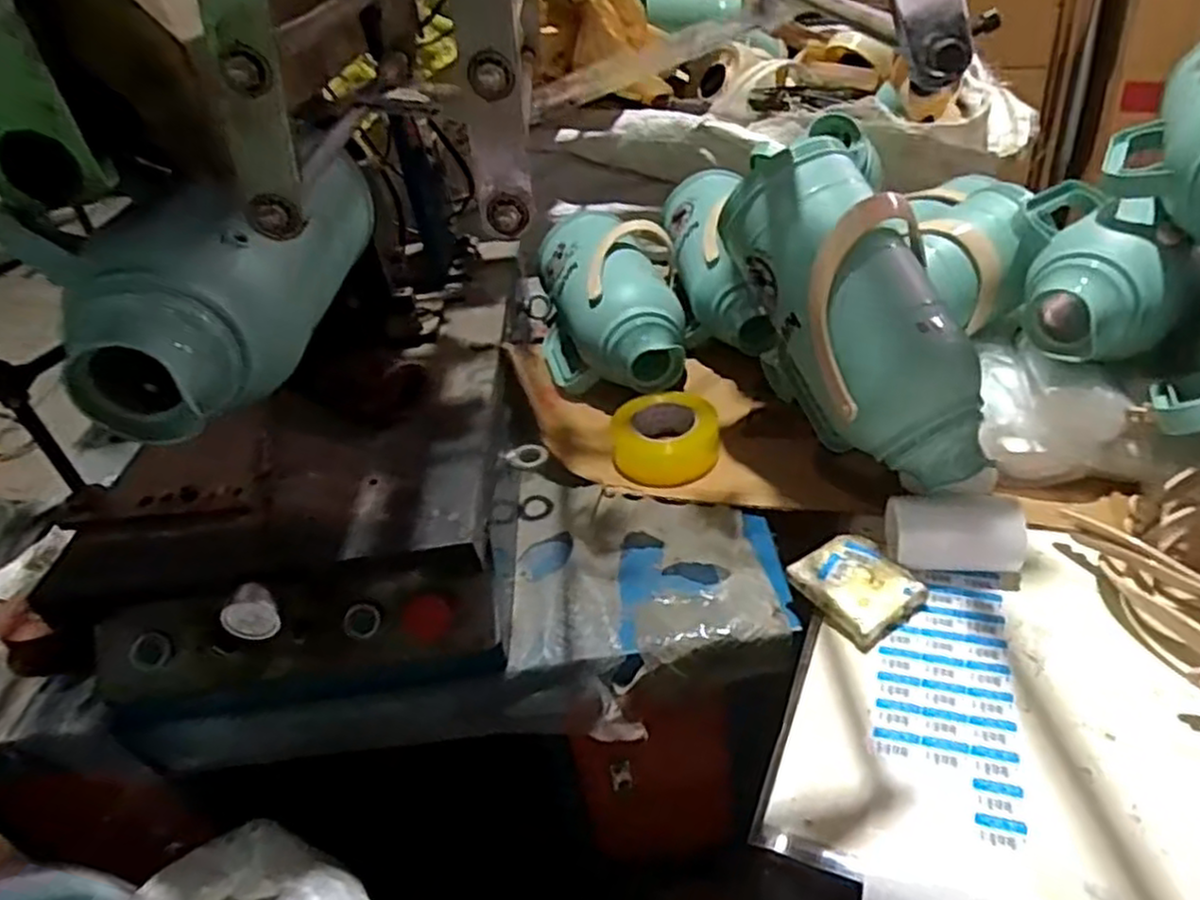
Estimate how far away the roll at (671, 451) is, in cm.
90.0
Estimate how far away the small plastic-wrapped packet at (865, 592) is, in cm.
69.6
